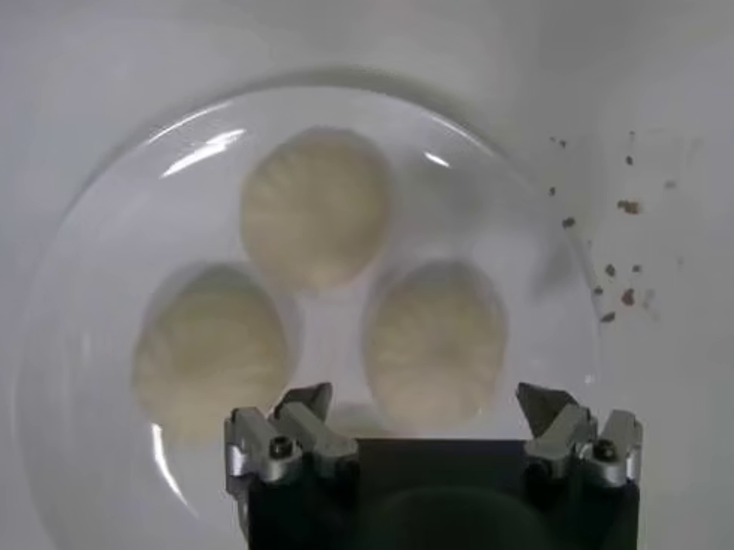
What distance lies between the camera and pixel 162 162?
0.868ft

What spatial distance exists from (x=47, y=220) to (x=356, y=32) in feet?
0.680

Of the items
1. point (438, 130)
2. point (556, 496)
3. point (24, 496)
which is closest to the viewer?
point (556, 496)

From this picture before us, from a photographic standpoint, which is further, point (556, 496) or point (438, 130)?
point (438, 130)

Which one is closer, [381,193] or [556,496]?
[556,496]

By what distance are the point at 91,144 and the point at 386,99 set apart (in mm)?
171

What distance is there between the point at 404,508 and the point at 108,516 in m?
0.232

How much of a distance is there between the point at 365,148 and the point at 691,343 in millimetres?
233

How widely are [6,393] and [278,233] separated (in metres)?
0.176

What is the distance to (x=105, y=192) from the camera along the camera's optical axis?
266 mm

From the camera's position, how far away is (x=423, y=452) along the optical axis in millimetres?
157

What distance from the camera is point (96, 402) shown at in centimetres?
28.3

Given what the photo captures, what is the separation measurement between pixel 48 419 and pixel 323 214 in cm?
19.0

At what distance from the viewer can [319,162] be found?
273 millimetres

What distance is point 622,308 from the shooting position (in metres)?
0.291

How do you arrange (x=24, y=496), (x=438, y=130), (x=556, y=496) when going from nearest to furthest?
(x=556, y=496) < (x=438, y=130) < (x=24, y=496)

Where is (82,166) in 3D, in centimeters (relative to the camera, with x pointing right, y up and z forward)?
(-16.1, 6.2, 28.9)

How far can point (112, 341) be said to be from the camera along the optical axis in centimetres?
28.1

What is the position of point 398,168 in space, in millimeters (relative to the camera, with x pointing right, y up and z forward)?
(18, 60, 274)

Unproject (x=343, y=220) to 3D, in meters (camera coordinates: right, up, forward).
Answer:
(-0.013, 0.031, 0.283)

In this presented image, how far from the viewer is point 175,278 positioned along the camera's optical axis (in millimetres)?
282

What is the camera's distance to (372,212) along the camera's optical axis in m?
0.282
